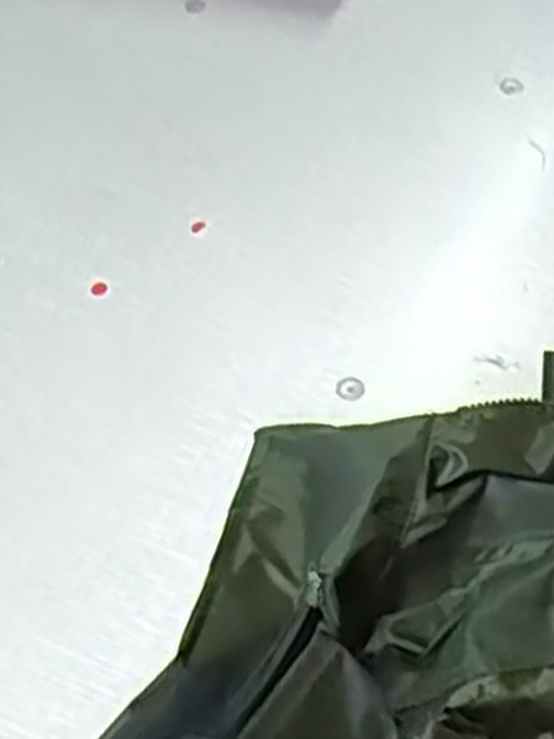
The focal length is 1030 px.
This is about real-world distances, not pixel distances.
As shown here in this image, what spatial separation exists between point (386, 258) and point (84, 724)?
11.27 inches

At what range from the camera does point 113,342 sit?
55.7cm

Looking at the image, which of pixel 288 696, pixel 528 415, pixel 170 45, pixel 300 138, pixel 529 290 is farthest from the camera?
pixel 170 45

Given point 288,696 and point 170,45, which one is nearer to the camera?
point 288,696

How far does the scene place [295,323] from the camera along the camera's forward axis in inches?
21.73

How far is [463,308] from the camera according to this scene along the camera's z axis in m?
0.541

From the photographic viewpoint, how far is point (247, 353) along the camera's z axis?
545mm

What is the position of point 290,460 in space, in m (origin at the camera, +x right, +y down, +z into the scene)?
(0.006, 0.042, 0.477)

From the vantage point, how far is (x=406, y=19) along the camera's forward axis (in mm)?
688

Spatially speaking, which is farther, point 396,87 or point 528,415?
point 396,87

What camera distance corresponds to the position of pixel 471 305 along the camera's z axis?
54.2cm

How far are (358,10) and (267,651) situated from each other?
0.455 meters

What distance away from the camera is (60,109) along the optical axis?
67.6 centimetres

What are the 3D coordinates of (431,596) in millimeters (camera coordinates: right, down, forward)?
(69, 102, 452)

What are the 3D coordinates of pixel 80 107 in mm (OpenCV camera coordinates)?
(-120, -161, 676)

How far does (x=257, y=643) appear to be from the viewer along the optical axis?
0.401m

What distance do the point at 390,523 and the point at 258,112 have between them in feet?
1.020

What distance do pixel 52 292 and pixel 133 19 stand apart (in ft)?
0.758

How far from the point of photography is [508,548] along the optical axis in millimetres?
454

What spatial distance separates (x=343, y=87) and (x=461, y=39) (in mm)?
85

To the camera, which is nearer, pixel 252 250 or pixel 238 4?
pixel 252 250

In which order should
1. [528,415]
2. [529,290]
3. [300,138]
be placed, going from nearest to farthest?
[528,415]
[529,290]
[300,138]

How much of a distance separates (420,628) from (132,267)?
0.884ft
